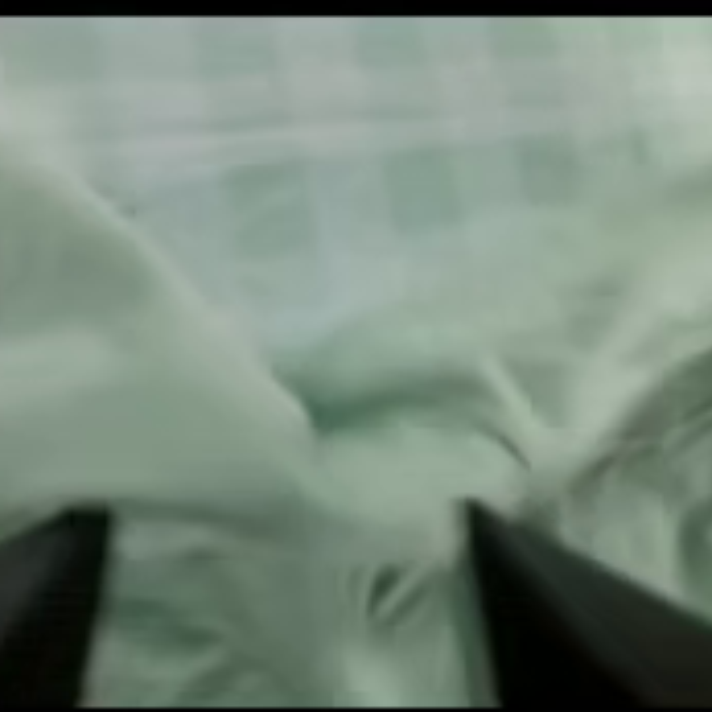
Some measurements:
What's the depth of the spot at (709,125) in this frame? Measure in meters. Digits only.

0.54

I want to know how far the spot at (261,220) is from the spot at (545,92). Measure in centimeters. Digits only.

17

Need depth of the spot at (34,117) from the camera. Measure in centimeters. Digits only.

36

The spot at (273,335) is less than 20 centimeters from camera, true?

Nope

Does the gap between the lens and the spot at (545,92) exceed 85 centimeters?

Nope

